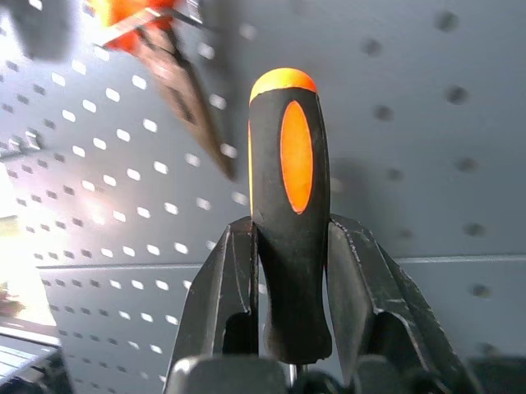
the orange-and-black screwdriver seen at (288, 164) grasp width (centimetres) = 2.1
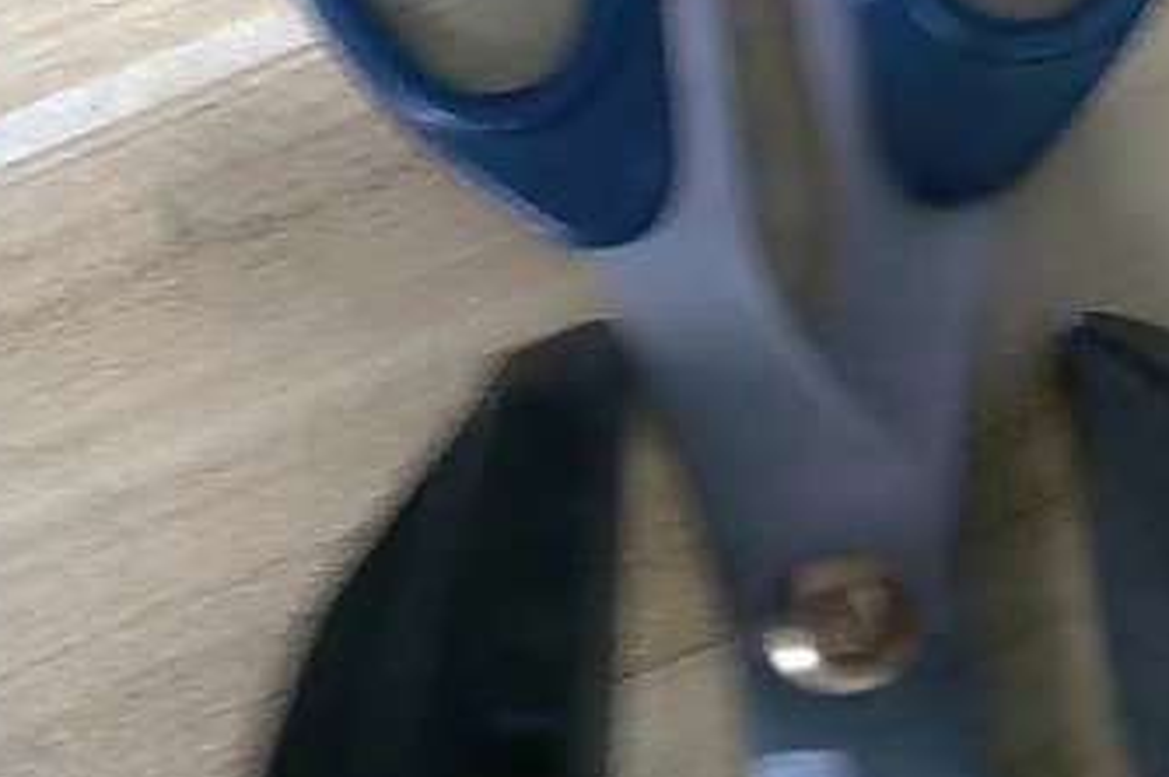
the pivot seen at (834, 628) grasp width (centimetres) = 1.1
